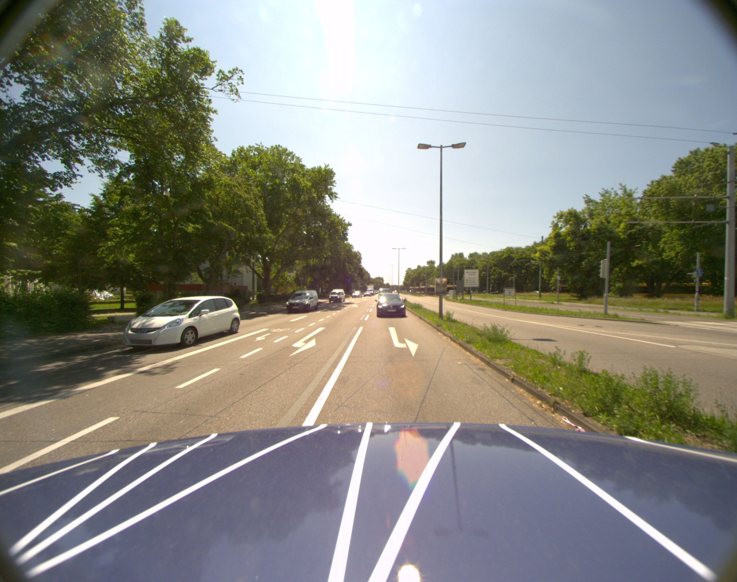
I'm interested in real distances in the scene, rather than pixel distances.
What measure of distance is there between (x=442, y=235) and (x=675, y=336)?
982cm

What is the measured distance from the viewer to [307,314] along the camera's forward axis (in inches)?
757

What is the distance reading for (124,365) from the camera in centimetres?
631

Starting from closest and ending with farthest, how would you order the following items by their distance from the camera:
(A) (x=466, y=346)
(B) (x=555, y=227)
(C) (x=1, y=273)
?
(A) (x=466, y=346), (C) (x=1, y=273), (B) (x=555, y=227)

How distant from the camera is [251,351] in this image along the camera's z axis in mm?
7537

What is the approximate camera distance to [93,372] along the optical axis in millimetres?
5849

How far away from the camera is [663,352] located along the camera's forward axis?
726cm

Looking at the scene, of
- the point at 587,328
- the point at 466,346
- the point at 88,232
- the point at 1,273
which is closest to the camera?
the point at 466,346

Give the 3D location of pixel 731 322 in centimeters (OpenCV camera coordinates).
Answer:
(2054, 161, 1469)

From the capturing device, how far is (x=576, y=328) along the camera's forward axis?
11.8 m

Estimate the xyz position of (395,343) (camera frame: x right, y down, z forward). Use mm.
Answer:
(829, 1600, 8392)

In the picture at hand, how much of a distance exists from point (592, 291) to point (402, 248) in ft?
93.3

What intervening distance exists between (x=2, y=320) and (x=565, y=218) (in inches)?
1868

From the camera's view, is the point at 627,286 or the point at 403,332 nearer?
the point at 403,332

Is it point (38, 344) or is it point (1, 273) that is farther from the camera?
point (1, 273)

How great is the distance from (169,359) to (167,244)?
1250 cm

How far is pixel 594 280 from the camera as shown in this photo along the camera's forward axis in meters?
36.4

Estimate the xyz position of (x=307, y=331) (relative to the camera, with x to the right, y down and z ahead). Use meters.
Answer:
(-2.73, 1.64, 11.39)

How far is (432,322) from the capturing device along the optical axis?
1218 cm

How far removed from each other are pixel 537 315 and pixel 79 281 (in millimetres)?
36654

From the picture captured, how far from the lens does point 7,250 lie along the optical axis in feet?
28.1

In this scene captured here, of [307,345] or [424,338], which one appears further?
[424,338]

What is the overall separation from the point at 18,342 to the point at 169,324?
551 centimetres
